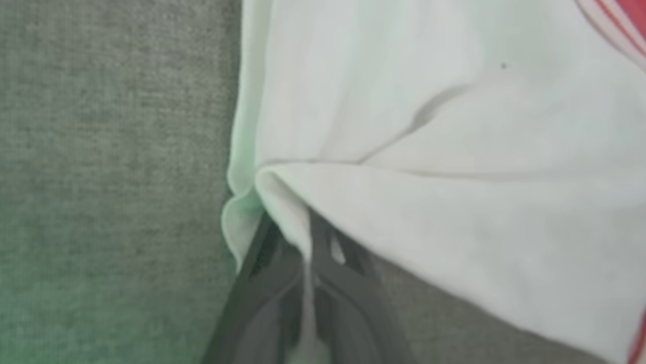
1. Camera-to-point at 81,54 range? (Unit: metres) Tell me briefly.
Roughly 0.077m from the viewpoint.
2. Camera-to-point at 285,40 range? (Unit: metres) Tell me briefly.
Roughly 0.089m from the viewpoint.
3. Camera-to-point at 311,102 range? (Unit: metres) Tell me briefly.
Roughly 0.091m from the viewpoint.
